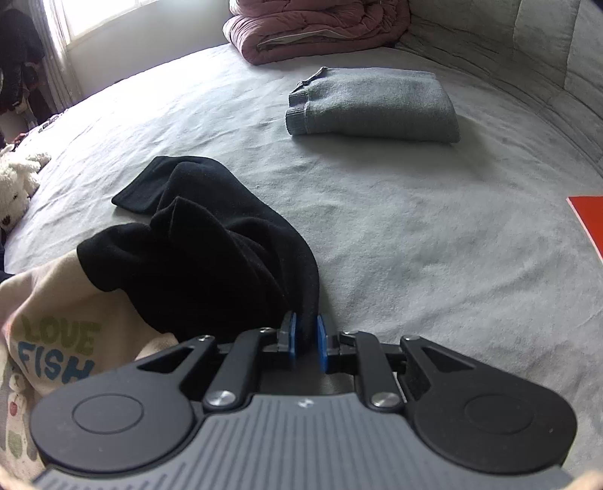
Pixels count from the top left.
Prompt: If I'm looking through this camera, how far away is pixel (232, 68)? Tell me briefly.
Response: The depth is 0.609 m.

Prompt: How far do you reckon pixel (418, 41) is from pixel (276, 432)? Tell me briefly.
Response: It's about 0.886 m.

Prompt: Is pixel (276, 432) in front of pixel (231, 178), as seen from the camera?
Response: Yes

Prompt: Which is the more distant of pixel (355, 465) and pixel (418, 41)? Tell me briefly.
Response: The more distant is pixel (418, 41).

